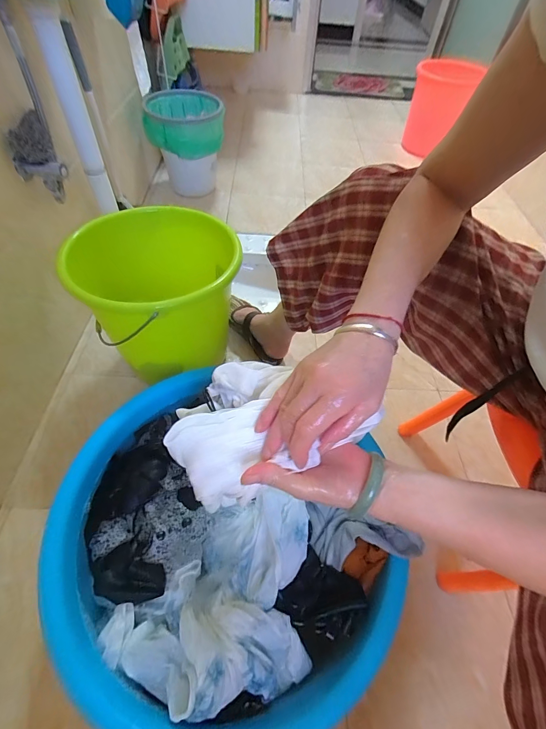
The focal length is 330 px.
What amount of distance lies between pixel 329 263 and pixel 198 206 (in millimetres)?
951

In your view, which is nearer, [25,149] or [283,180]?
[25,149]

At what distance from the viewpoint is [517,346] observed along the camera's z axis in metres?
0.40

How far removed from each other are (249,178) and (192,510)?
1293 mm

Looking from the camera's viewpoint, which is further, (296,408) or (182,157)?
(182,157)

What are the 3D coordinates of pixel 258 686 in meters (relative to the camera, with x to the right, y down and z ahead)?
(-0.017, 0.377, 0.384)

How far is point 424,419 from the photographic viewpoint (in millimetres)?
683

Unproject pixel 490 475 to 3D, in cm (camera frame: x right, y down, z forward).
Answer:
(45.8, 23.4, 69.1)

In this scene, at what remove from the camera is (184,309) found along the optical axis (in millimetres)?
543

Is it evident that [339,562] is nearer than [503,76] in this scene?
No

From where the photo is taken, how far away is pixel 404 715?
48.6cm

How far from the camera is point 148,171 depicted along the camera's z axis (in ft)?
4.75

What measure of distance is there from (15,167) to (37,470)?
0.57 m

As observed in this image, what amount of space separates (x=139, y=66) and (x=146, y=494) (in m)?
1.08

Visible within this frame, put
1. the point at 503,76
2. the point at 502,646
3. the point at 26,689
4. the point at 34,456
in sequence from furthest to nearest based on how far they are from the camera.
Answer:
the point at 34,456 → the point at 502,646 → the point at 26,689 → the point at 503,76

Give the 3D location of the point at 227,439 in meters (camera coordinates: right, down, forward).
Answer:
(-0.045, 0.074, 0.325)

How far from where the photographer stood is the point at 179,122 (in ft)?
3.39

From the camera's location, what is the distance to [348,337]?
304 mm

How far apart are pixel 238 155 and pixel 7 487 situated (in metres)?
1.44

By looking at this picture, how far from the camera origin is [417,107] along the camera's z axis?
59.82 inches

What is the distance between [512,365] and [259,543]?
0.41m

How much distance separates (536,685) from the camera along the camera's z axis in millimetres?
279

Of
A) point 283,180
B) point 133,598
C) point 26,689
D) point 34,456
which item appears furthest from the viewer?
point 283,180
